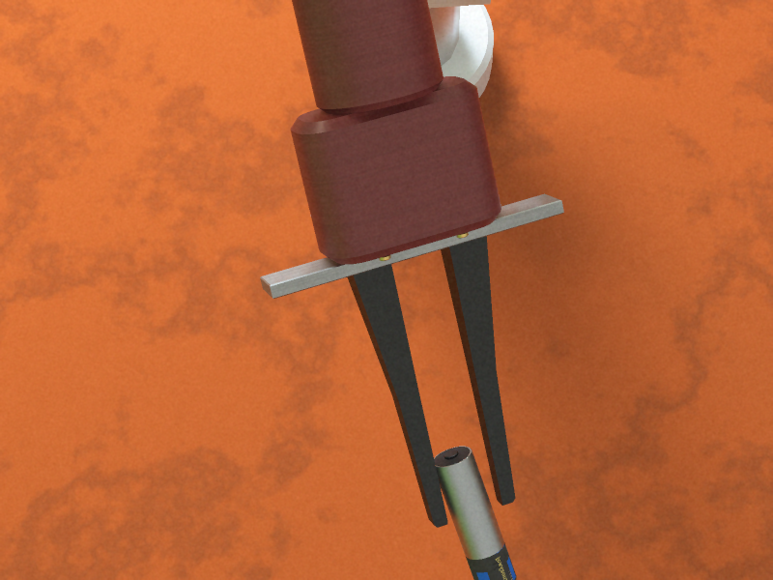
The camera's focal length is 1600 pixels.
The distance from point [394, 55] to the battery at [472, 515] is 0.204 m.
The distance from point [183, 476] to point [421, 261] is 0.206 m.
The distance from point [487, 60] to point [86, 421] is 0.351 m.
